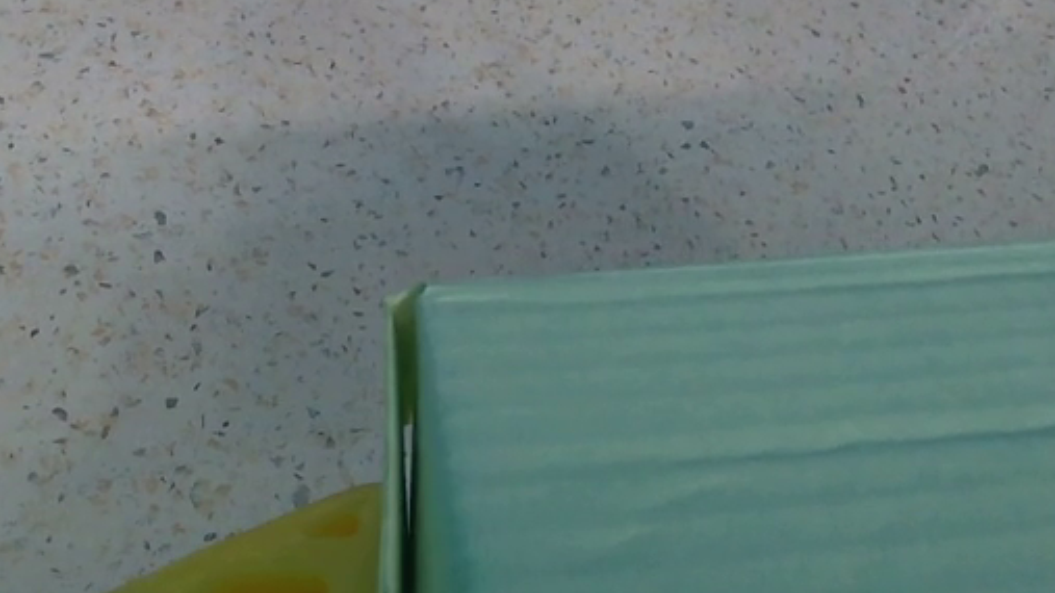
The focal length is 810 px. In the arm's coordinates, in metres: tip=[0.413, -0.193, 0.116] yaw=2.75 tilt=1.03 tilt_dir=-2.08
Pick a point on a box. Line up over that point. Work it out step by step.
Box: pixel (741, 483)
Going straight down, the gripper lands at: (418, 529)
Gap right in the picture ≈ 0.015 m
Gap up in the picture ≈ -0.005 m (measured in the arm's xy plane; from this camera angle, the point appears above the landing spot)
Picture right, in the arm's axes = (cos(yaw), sin(yaw)) = (cos(2.75), sin(2.75)) = (-0.924, 0.382)
Picture up, in the arm's axes = (-sin(yaw), cos(yaw)) = (-0.382, -0.924)
Move = gap right × picture right + gap up × picture up = 0.015 × (-0.924, 0.382) + (-0.005) × (-0.382, -0.924) = (-0.012, 0.010) m
Target = tip + move = (0.413, -0.193) + (-0.012, 0.010) = (0.401, -0.183) m
Distance to move = √((-0.012)² + 0.010²) = 0.016 m
Lined up to begin with (within 0.02 m)? 0.016 < 0.02, so yes
